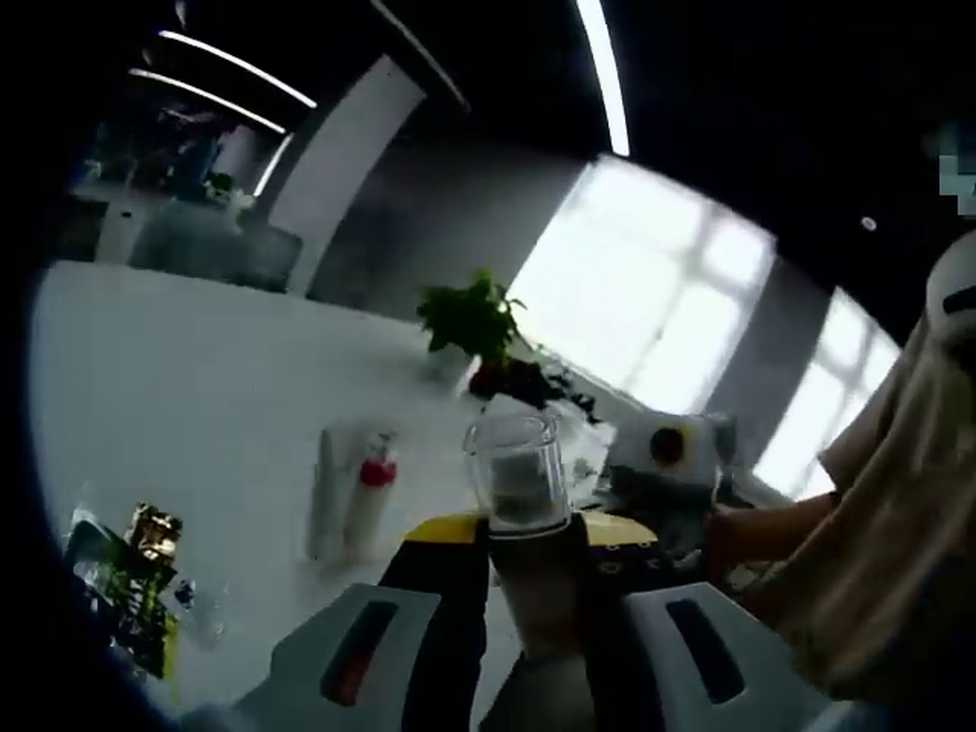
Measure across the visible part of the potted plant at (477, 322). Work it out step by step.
True size ≈ 26.5 cm
Edges: (433, 337), (511, 311)
Size in pixels = √((511 - 433)² + (337 - 311)²) = 82 px
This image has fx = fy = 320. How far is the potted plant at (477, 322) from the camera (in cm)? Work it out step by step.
Depth = focal length × true size / size in pixels = 320 × 26.5 / 82 = 103.4 cm
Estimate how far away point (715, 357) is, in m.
1.986
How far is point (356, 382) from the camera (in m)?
0.679
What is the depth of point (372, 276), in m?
2.787
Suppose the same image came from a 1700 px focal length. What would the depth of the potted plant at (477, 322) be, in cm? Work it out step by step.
Depth = focal length × true size / size in pixels = 1700 × 26.5 / 82 = 549.4 cm
